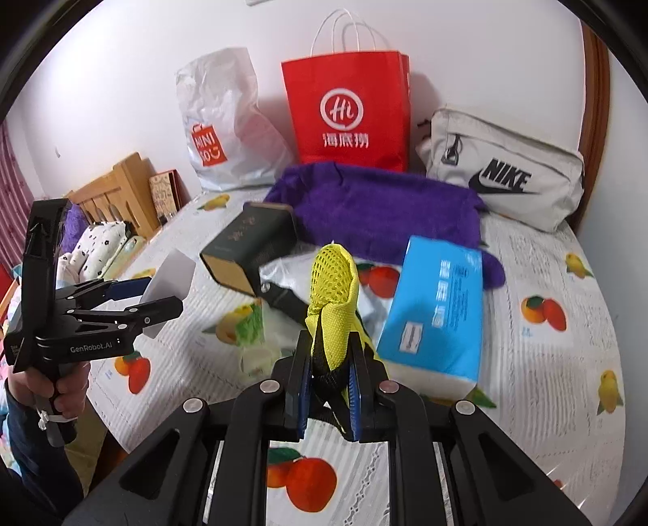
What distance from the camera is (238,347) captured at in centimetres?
25.5

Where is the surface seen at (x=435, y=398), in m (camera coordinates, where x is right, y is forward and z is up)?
(0.098, 0.196, -0.114)

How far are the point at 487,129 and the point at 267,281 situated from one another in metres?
0.45

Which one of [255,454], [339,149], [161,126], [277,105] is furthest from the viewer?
[161,126]

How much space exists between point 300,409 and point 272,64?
681mm

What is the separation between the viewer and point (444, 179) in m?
0.41

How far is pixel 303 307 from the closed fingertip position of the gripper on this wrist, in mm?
103

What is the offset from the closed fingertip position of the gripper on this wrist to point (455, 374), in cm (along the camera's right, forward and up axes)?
(9.4, 3.0, -3.8)

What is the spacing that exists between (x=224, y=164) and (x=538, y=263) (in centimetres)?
61.4

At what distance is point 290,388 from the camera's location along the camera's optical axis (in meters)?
0.07

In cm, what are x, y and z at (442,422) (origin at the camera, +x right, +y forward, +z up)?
(3.4, 6.1, -4.5)

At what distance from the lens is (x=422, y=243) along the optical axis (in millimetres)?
259

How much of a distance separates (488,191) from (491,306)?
233mm

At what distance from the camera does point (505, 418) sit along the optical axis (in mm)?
164

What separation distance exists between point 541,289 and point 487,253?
0.360 ft

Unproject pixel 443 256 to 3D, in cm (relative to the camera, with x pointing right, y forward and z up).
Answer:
(11.8, 23.9, 2.0)

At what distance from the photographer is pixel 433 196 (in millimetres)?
410

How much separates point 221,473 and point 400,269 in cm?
30.4

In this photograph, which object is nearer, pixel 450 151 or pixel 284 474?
pixel 284 474

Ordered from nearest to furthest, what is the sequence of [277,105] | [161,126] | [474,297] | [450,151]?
1. [474,297]
2. [450,151]
3. [277,105]
4. [161,126]

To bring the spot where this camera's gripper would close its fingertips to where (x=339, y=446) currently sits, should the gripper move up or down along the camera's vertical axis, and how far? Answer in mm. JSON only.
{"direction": "down", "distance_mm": 111}

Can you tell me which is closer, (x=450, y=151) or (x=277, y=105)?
(x=450, y=151)

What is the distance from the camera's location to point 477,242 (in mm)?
287

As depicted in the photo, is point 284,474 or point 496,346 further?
point 496,346

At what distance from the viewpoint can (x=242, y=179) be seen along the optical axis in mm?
494

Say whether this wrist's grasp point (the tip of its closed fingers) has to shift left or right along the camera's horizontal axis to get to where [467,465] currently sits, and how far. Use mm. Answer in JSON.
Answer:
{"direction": "right", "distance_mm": 33}

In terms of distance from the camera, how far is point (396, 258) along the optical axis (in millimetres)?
310
